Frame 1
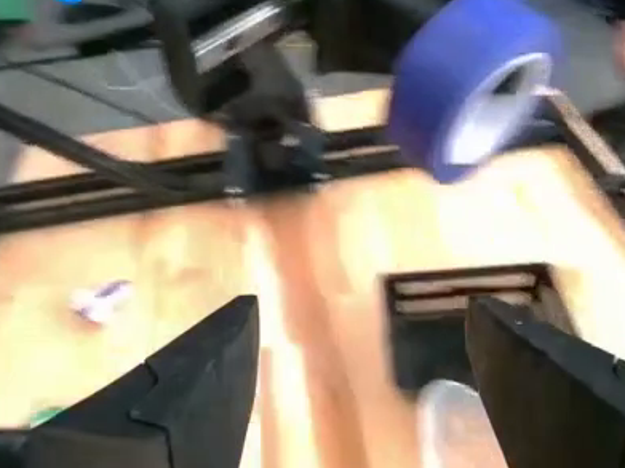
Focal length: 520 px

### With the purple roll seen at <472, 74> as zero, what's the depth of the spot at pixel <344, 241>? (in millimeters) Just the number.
429

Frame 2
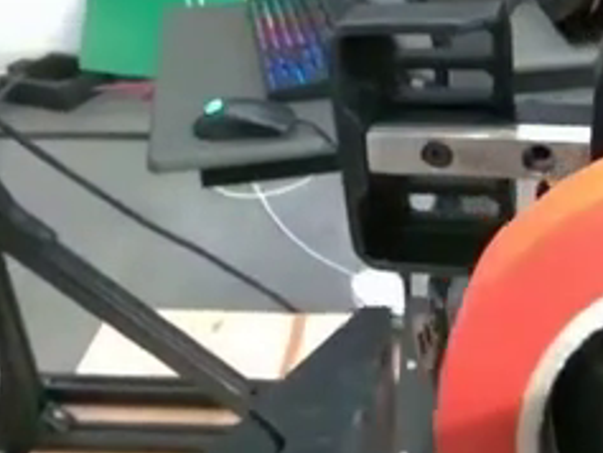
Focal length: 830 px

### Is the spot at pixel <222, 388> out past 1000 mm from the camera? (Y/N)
N

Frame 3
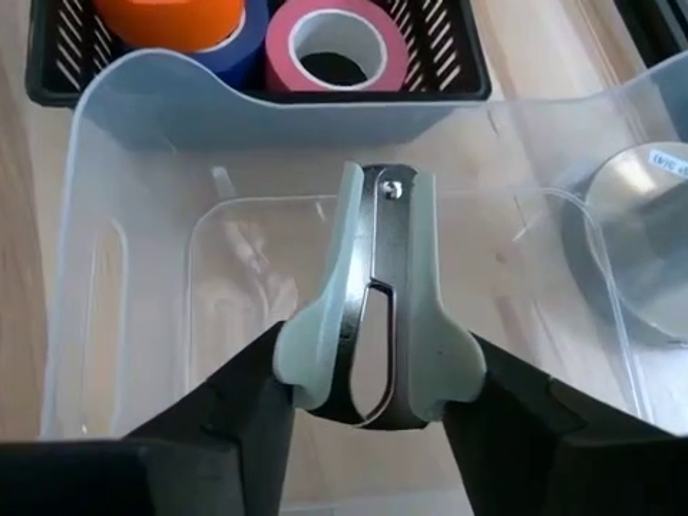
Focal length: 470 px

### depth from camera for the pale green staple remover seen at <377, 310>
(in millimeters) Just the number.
94

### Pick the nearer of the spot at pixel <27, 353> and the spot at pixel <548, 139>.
spot at pixel <27, 353>

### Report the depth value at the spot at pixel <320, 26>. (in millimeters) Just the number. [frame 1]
190

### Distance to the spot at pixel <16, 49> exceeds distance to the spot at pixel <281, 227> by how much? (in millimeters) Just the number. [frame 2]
943

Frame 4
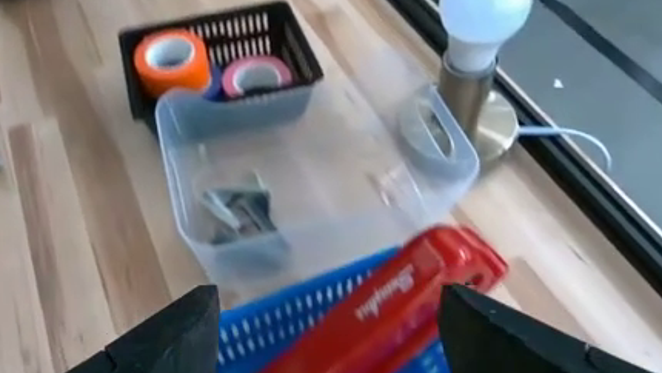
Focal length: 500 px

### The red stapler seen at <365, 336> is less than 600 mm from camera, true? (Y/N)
Y

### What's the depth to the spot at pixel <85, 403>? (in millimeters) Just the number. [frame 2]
735

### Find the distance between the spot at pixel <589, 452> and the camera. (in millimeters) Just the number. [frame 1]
67

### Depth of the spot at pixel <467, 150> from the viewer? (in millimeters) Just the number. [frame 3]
229

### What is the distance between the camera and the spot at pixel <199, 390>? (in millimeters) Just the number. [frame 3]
71

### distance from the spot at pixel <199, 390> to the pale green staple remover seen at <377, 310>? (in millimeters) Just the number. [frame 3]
38

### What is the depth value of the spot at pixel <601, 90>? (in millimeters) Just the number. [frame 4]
1741

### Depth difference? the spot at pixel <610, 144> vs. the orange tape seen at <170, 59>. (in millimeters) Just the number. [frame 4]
1160

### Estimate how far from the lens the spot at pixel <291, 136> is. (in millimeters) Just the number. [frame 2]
1025

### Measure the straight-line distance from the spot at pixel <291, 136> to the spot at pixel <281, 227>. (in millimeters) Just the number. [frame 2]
1510

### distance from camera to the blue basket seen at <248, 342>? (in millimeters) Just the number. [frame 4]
306

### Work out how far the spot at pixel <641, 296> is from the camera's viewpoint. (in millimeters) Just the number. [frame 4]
372

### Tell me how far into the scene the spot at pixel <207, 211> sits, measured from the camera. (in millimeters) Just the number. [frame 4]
388

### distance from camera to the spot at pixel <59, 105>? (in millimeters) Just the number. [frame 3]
140

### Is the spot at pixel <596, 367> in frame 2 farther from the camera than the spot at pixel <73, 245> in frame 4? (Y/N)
N

